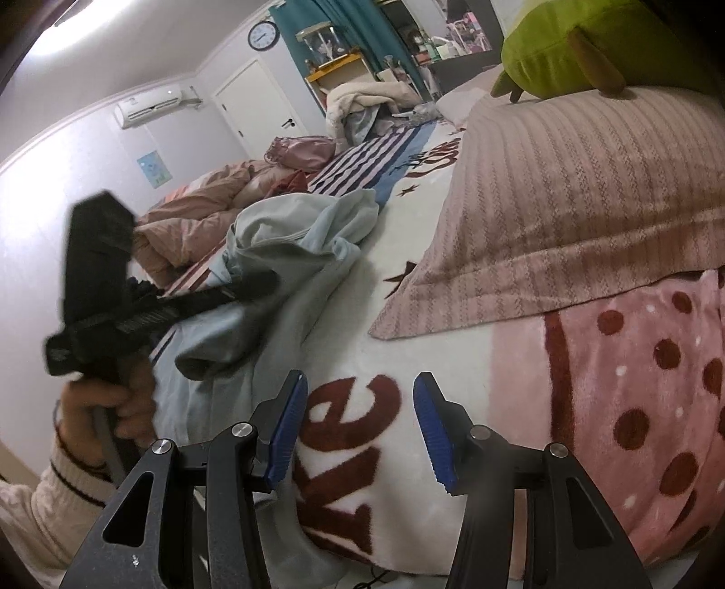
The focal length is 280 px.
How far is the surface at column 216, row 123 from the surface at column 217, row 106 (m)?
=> Close to 0.303 meters.
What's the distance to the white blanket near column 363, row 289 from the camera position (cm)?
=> Approximately 25.8 centimeters.
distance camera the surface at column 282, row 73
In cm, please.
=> Its depth is about 229.9 centimeters.
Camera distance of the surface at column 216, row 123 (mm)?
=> The depth is 2762 millimeters.
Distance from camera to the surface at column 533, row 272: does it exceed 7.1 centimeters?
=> yes
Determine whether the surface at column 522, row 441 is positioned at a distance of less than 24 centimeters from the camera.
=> yes
